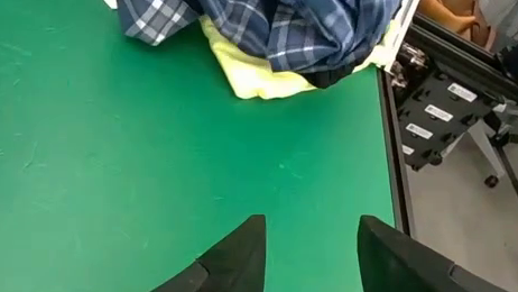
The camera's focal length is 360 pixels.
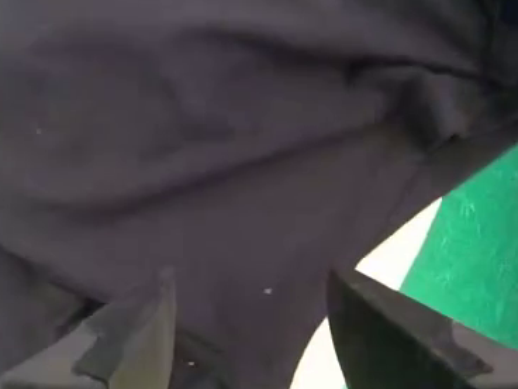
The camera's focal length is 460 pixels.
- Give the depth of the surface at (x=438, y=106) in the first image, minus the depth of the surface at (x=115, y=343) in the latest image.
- 0.464 m
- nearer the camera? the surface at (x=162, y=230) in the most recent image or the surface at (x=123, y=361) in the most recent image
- The surface at (x=123, y=361) in the most recent image
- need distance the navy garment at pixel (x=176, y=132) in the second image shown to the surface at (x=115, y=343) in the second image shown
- 0.128 m
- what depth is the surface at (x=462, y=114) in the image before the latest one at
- 0.532 m
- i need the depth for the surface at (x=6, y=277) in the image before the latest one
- 0.145 m
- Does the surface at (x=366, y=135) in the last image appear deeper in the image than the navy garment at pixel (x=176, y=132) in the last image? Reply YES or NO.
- YES
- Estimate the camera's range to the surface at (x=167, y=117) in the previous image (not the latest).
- 0.235 m
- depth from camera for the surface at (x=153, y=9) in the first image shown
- 0.248 m
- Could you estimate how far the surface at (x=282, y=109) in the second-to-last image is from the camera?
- 0.287 m
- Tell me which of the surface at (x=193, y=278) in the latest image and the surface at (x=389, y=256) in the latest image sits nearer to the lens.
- The surface at (x=193, y=278) in the latest image
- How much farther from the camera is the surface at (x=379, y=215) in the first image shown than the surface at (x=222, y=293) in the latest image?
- 0.065 m
